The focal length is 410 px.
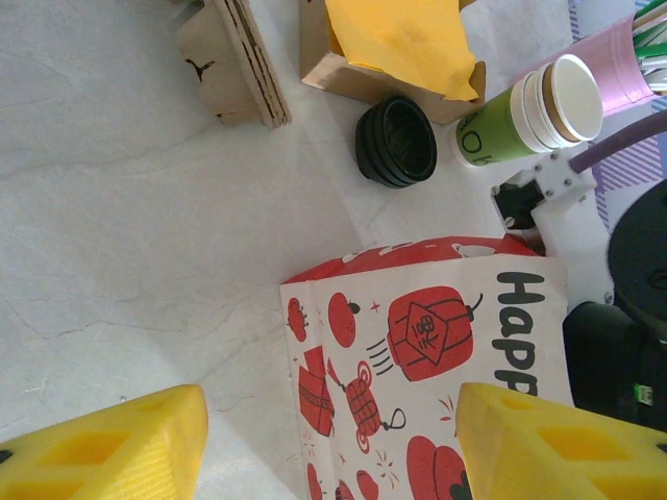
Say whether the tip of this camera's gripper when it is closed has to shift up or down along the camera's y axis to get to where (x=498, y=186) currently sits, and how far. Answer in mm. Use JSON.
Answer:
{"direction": "up", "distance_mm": 69}

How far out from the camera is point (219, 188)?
35.4cm

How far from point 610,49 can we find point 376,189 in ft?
1.062

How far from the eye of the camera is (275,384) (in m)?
0.361

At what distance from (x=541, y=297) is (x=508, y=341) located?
0.023m

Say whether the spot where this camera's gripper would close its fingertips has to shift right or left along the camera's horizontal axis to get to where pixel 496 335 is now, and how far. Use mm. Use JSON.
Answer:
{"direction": "right", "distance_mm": 72}

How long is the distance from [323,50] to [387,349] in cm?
28.0

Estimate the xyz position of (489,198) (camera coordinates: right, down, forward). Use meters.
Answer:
(0.213, -0.070, 0.539)

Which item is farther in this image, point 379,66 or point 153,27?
point 379,66

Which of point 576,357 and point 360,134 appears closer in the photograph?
point 576,357

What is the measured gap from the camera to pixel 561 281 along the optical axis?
16.3 cm

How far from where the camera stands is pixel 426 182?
0.483 m

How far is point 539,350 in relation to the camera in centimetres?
16.6

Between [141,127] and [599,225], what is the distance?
32.4 centimetres

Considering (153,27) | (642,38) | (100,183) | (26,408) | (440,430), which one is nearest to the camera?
(440,430)

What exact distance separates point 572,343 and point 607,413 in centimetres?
2.9

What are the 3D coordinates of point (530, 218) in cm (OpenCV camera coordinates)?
(9.9, -1.6, 19.9)

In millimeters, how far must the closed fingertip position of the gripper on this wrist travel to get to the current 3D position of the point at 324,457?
258

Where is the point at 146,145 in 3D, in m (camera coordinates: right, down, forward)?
(-0.145, -0.085, 0.327)

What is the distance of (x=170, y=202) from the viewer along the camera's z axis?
0.332 meters

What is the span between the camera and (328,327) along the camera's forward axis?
0.926 feet

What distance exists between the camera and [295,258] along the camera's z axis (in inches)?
15.12

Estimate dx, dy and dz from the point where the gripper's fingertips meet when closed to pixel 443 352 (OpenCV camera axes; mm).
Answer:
(55, 14, 104)

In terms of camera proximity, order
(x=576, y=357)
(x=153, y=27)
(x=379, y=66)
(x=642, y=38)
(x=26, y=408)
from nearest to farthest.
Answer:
(x=576, y=357)
(x=26, y=408)
(x=153, y=27)
(x=379, y=66)
(x=642, y=38)

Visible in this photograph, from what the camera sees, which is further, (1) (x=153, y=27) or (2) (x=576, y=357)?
(1) (x=153, y=27)

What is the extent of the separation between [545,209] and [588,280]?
0.150ft

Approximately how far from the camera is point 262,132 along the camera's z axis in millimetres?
380
